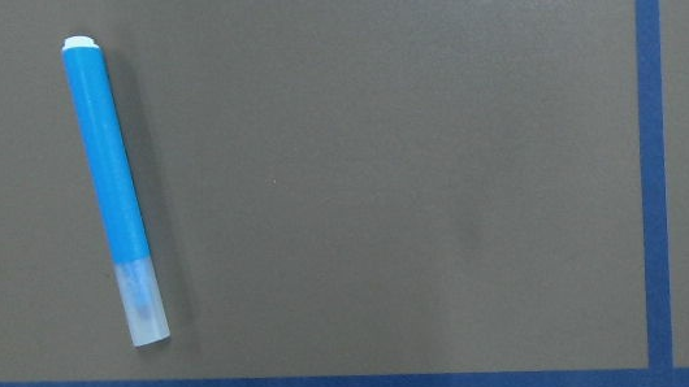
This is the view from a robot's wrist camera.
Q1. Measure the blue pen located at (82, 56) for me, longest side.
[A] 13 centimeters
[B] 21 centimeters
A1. A

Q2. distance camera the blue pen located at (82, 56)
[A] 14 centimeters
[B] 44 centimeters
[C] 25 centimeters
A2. C

